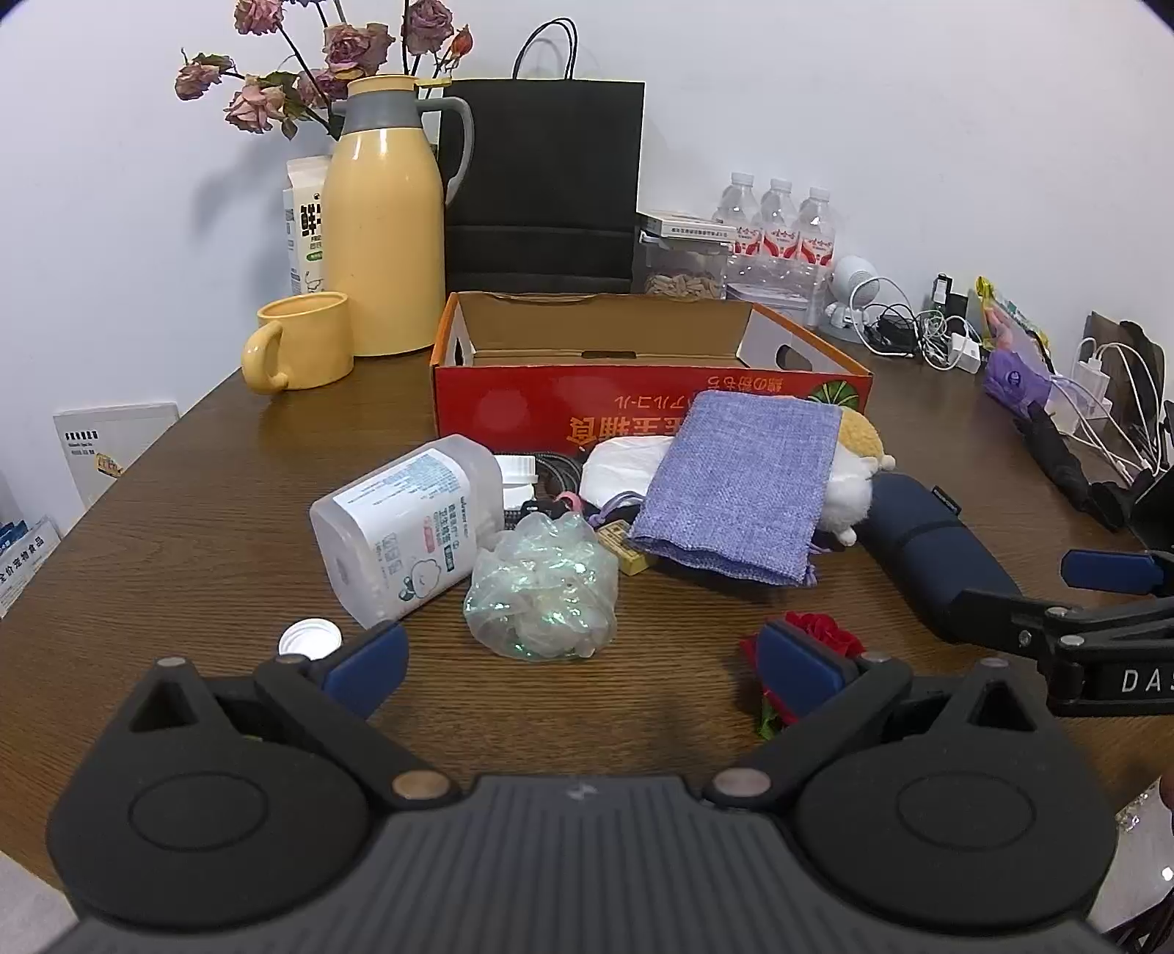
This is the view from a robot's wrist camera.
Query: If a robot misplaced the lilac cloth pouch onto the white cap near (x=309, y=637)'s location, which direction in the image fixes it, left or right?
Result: Right.
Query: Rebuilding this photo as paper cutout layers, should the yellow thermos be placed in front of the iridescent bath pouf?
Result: No.
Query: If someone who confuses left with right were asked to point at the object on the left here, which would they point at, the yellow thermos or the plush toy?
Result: The plush toy.
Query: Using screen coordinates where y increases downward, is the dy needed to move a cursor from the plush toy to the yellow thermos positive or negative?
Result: Negative.
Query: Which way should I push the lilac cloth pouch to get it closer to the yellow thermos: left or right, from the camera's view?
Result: Left.
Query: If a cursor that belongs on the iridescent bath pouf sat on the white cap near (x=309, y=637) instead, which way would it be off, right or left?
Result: Left.
